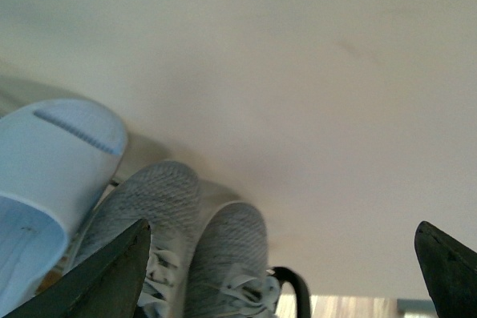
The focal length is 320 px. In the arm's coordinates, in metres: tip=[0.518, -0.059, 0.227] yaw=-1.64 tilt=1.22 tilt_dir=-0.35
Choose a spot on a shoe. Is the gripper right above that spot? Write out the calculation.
Shoe: pixel (232, 295)
Going straight down, the gripper lands at: (115, 301)
Gap right in the image ≈ 0.093 m
Gap up in the image ≈ 0.016 m
Image right, in the arm's axes = (cos(yaw), sin(yaw)) = (cos(-1.64), sin(-1.64)) = (-0.069, -0.998)
Image up, in the arm's axes = (-sin(yaw), cos(yaw)) = (0.998, -0.069)
Move = gap right × image right + gap up × image up = 0.093 × (-0.069, -0.998) + 0.016 × (0.998, -0.069) = (0.010, -0.094) m
New position = tip + move = (0.518, -0.059) + (0.010, -0.094) = (0.528, -0.153) m
Length of the move = √(0.010² + (-0.094)²) = 0.095 m
Lined up (within 0.02 m)? 0.095 ≥ 0.02, so no
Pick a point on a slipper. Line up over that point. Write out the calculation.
Slipper: pixel (62, 144)
Going straight down, the gripper lands at: (115, 301)
Gap right in the image ≈ -0.063 m
Gap up in the image ≈ 0.101 m
Image right, in the arm's axes = (cos(yaw), sin(yaw)) = (cos(-1.64), sin(-1.64)) = (-0.069, -0.998)
Image up, in the arm's axes = (-sin(yaw), cos(yaw)) = (0.998, -0.069)
Move = gap right × image right + gap up × image up = -0.063 × (-0.069, -0.998) + 0.101 × (0.998, -0.069) = (0.105, 0.056) m
New position = tip + move = (0.518, -0.059) + (0.105, 0.056) = (0.623, -0.003) m
Length of the move = √(0.105² + 0.056²) = 0.119 m
Already lined up (within 0.02 m)? 0.119 ≥ 0.02, so no
